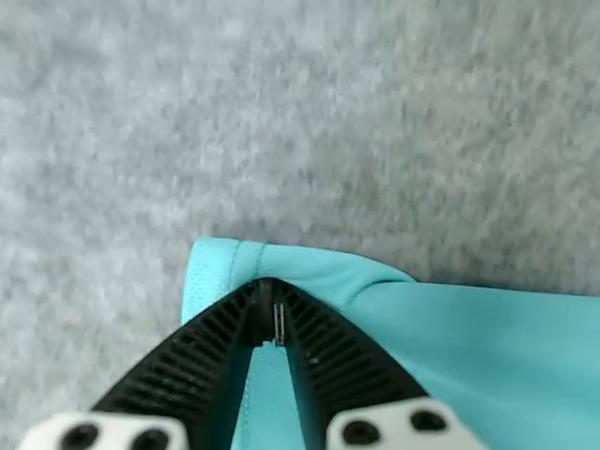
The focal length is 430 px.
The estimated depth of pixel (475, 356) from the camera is 120 mm.
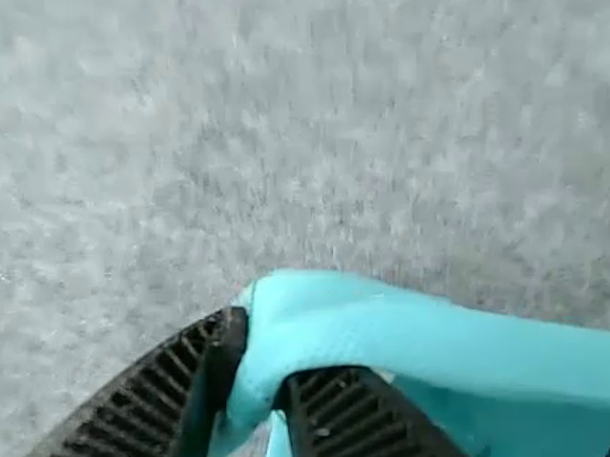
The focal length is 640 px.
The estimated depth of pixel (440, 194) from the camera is 242 mm.
